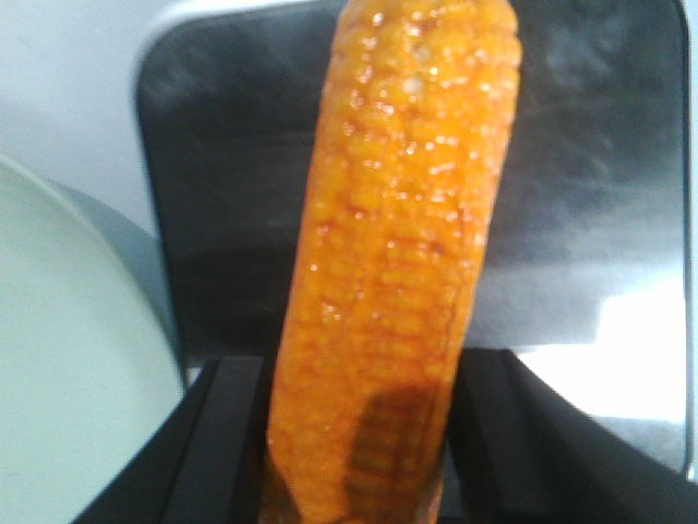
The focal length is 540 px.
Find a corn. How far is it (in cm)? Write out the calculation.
Location: (418, 106)
Endpoints: (299, 246), (478, 277)
Size in the image = sqrt((478 - 299)^2 + (277 - 246)^2) = 182 px
Actual size: about 3.4 cm
Depth = focal length * actual size / size in the image = 540 * 3.4 / 182 = 10.1 cm
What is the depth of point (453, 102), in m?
0.094
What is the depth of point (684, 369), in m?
0.139
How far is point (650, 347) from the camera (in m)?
0.139
